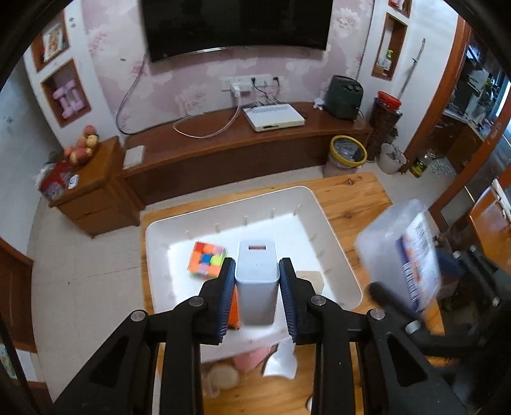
* **closer to viewer the low TV cabinet vs the colour cube:** colour cube
* **the white power adapter width estimate (millimeters):** 24
* **farther object (the white power adapter | the white bin):** white bin
* **farther one between the bucket and the pink round case near (x=252, y=359):** bucket
* **the gold round case near (x=224, y=377) camera range (millimeters):** 240
* **spatial distance the pink round case near (x=252, y=359) to the gold round case near (x=224, y=377) (millimeters):** 60
